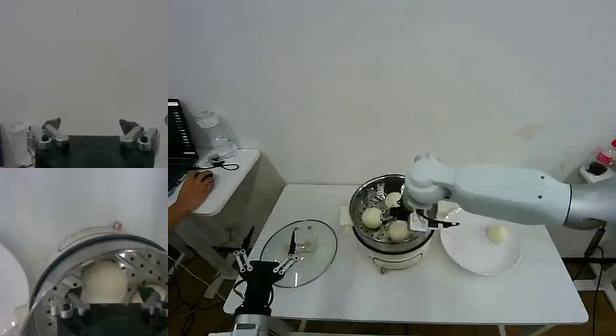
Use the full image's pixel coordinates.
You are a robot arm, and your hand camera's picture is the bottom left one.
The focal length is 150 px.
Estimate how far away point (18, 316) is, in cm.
26.0
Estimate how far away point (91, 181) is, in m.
0.341
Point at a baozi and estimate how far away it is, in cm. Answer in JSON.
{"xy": [103, 279], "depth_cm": 21.7}
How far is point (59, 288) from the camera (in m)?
0.248
